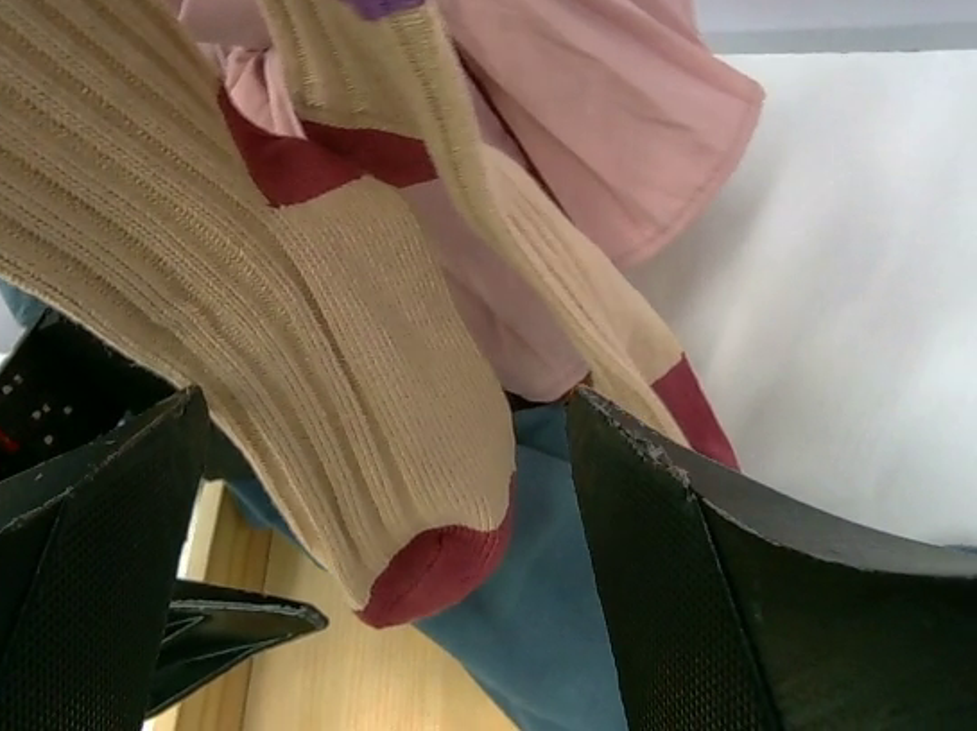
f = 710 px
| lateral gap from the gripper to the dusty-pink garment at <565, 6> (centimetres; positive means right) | +5.8 |
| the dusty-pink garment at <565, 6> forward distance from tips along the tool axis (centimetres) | 14.5 |
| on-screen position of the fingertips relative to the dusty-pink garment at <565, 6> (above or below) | below |
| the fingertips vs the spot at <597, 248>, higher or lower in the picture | lower |
